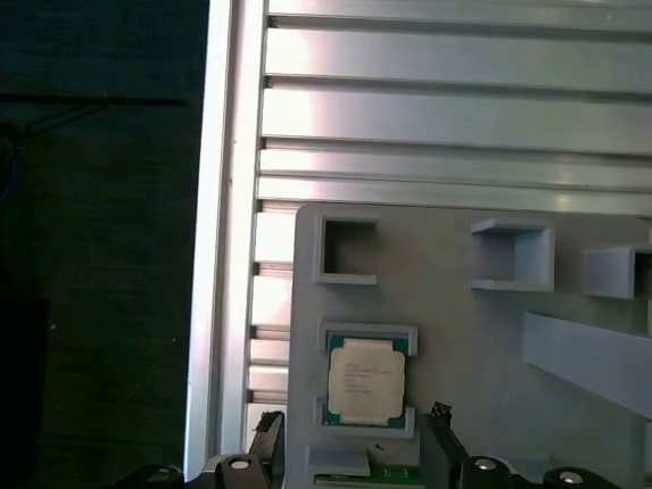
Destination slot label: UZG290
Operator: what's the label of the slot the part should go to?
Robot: The part should go to the slot labelled UZG290.
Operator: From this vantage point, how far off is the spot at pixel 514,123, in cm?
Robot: 28.6
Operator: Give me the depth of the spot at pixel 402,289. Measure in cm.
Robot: 27.5
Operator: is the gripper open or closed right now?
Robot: The gripper is open, with its black fingers spread apart.
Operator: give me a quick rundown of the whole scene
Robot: A grey fixture plate with raised brackets sits on a ridged silvery metal surface, holding a silvery processor on a green board. Black gripper parts show along the bottom edge, with part of another green board between them. The left side of the view is dark.
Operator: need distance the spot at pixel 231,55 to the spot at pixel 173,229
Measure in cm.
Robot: 89.9
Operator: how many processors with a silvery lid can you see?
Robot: Just one.
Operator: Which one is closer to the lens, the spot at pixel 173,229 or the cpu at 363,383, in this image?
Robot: cpu at 363,383
